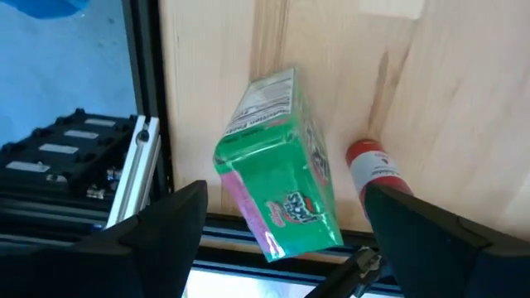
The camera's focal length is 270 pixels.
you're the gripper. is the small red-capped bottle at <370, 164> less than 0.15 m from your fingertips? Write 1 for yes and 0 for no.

1

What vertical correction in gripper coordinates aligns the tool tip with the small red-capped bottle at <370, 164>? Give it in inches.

down: 1.2 in

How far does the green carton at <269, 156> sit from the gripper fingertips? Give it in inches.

0.7 in

